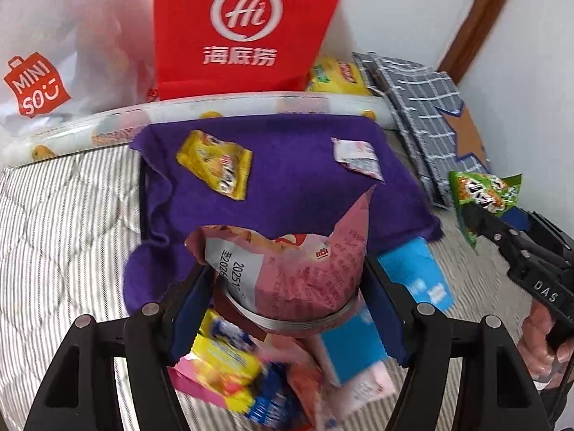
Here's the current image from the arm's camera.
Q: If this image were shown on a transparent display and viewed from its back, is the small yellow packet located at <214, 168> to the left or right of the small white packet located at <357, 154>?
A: right
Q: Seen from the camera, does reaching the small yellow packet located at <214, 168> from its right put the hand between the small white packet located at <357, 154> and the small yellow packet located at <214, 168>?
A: yes
